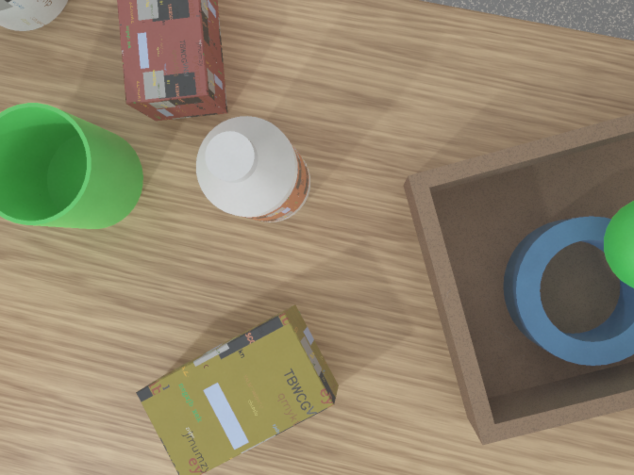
Q1. I'm checking: the mug located at (x=51, y=171) further than 47 in from the camera?
A. Yes
B. No
A1. B. No

Q2. Quick check: how far is the mug located at (x=51, y=171) from the box located at (x=240, y=394)?
A. 4.6 in
B. 10.1 in
A2. B. 10.1 in

Q3. Could you estimate how far the point at (x=150, y=355) is from the camera?
A. 133.3 in
B. 73.4 in
C. 22.3 in
D. 40.5 in
A3. C. 22.3 in

